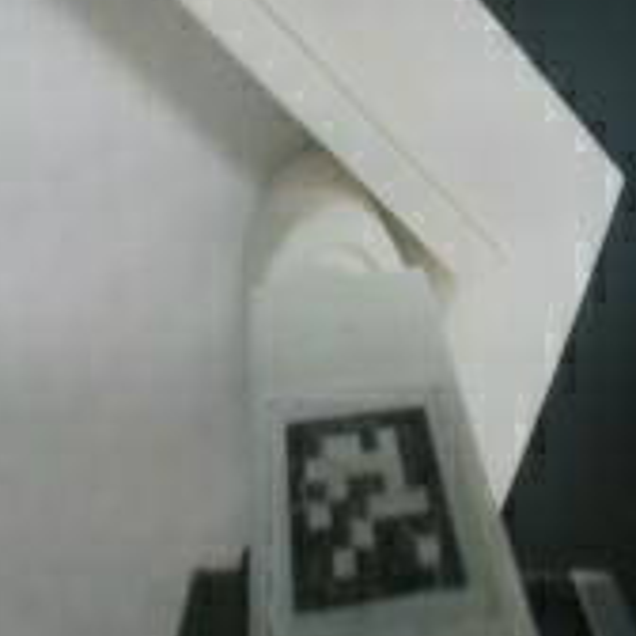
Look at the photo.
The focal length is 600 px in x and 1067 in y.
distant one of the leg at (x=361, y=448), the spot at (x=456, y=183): spot at (x=456, y=183)
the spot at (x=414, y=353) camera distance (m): 0.091
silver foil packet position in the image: No silver foil packet visible.
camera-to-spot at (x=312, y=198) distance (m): 0.119
